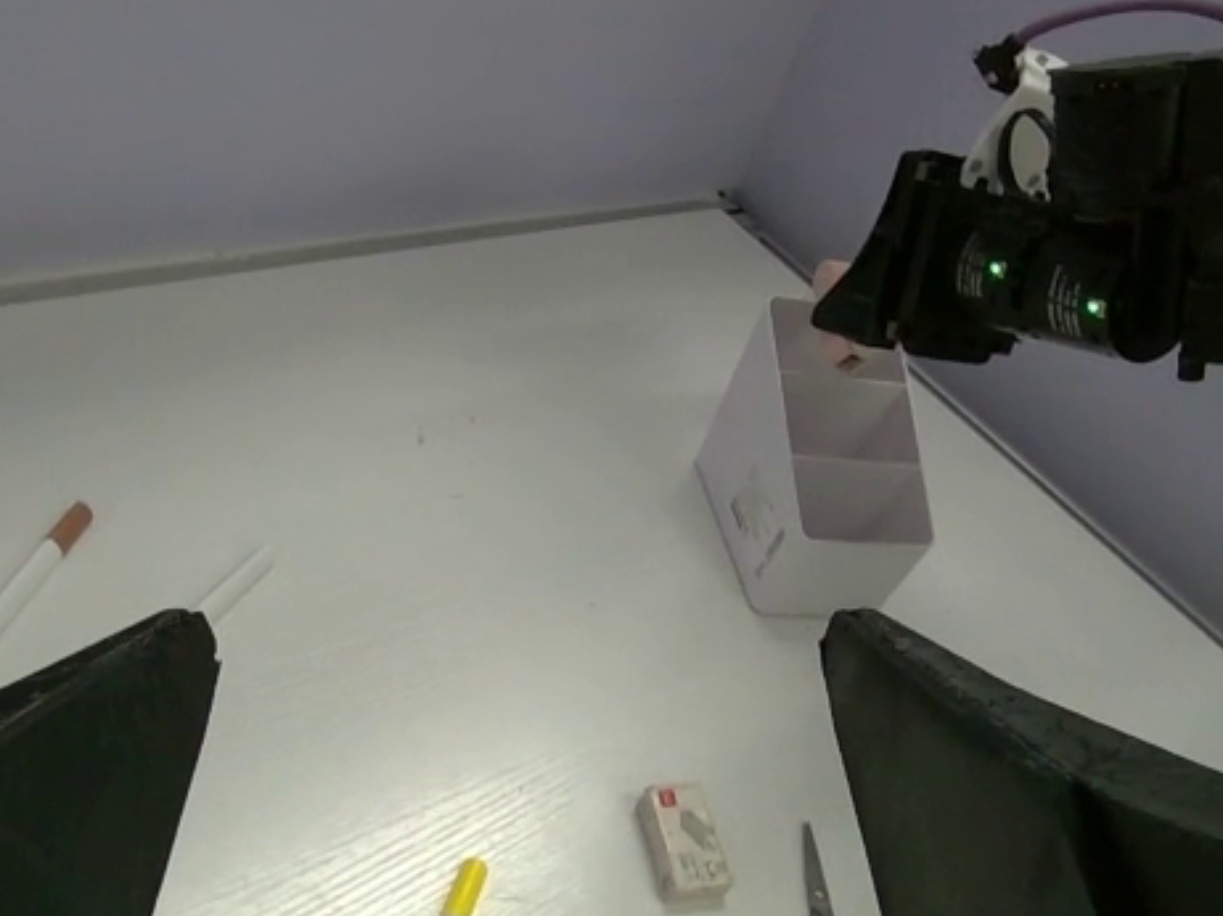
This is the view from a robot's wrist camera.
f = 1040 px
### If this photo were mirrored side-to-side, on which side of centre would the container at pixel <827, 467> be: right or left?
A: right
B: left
B

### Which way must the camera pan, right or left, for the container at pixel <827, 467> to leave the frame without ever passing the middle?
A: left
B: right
A

